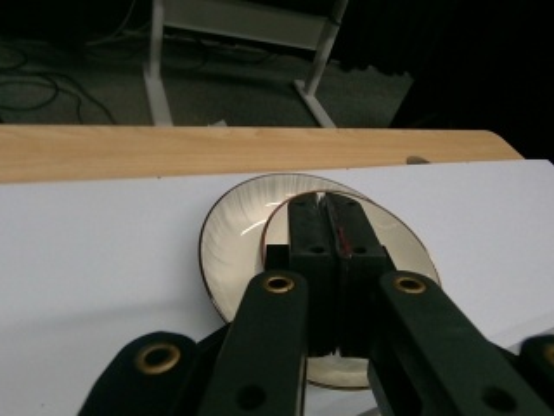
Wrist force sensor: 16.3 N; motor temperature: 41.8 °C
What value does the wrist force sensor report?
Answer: The wrist force sensor reports 16.3 N.
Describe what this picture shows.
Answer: A dark robotic gripper reaches over pale, dark-rimmed dishes on a white surface, with a wooden edge and a dim floor behind.
How far off is the point at (416,44) from whoever took this picture?
Answer: It's roughly 7.7 feet from the lens.
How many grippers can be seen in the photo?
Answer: There is one gripper.
Determine whether the point at (71,274) or the point at (281,87) is closer to the camera.
Answer: That would be the point at (71,274).
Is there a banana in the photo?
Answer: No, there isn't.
What is the depth value of the plate at (232,234)?
Answer: About 0.9 feet.
